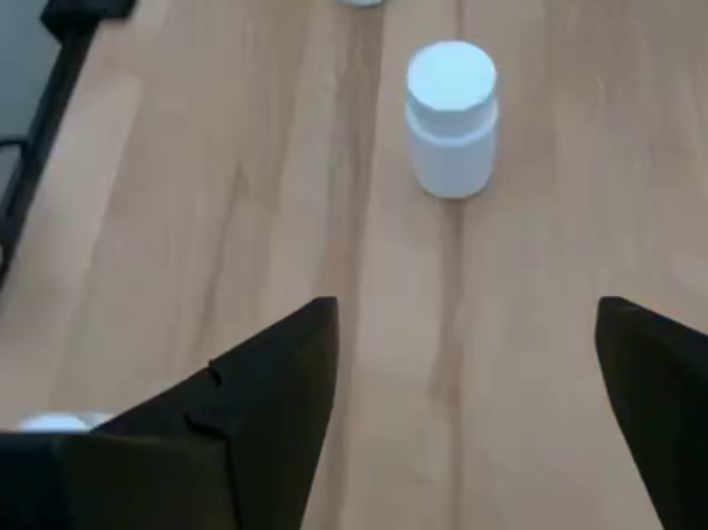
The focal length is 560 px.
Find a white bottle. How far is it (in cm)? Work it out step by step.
Pixel: (452, 115)
Edge pixels: (407, 120), (497, 120)
Size in pixels = 497 - 407 = 90 px
Actual size ≈ 3.8 cm
Depth = focal length · actual size / size in pixels = 560 · 3.8 / 90 = 23.6 cm
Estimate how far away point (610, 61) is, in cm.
30.8
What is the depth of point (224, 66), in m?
0.329
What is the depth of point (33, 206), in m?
0.297
